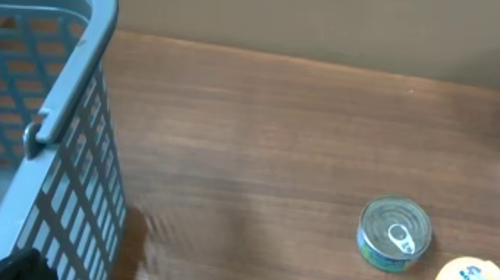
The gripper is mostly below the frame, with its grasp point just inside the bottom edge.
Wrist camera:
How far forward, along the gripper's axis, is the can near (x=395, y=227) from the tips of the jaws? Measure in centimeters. 32.2
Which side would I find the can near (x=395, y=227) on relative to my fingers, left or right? right
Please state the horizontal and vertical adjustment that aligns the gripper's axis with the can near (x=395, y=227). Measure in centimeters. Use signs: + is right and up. (11.1, -26.4)
